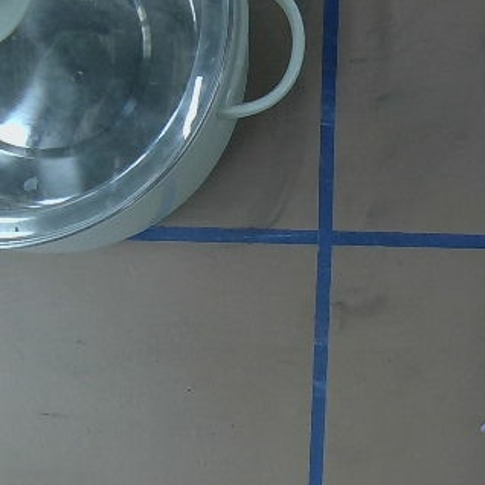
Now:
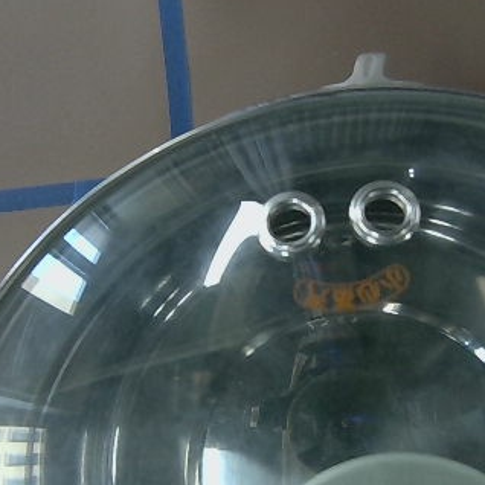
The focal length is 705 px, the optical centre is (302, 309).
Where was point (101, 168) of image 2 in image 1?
out of view
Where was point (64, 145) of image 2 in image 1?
out of view
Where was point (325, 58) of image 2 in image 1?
out of view
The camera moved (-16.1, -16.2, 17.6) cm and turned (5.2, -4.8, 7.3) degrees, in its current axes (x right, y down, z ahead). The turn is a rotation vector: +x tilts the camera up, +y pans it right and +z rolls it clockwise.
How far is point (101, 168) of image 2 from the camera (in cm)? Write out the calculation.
In image 1: out of view, so can't triangulate
Depth: about 31.0 cm
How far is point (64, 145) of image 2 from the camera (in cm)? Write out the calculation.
In image 1: out of view, so can't triangulate
Depth: about 31.0 cm
